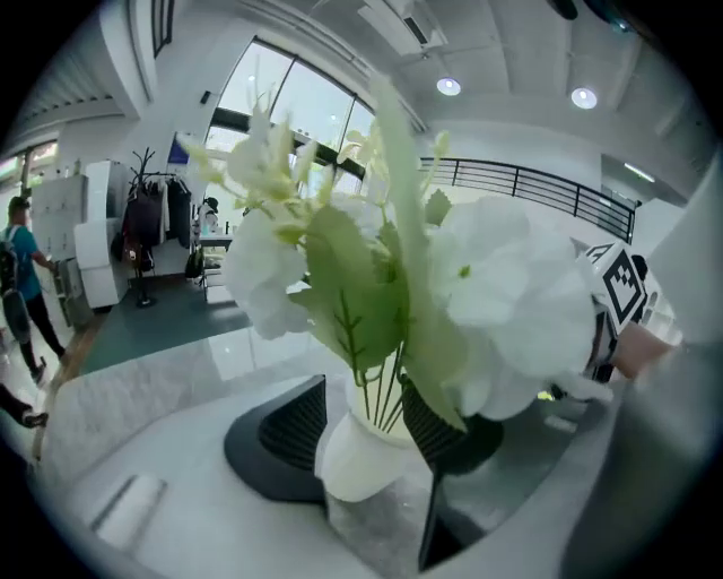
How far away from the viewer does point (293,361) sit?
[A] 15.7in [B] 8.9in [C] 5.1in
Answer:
[A]
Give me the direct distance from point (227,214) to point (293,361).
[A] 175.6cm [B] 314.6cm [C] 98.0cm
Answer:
[B]
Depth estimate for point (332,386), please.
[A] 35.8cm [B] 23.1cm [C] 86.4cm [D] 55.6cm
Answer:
[A]
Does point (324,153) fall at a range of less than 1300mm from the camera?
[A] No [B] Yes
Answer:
[A]
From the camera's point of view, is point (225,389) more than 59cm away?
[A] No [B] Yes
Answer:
[A]
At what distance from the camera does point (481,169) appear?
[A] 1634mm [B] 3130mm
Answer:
[B]
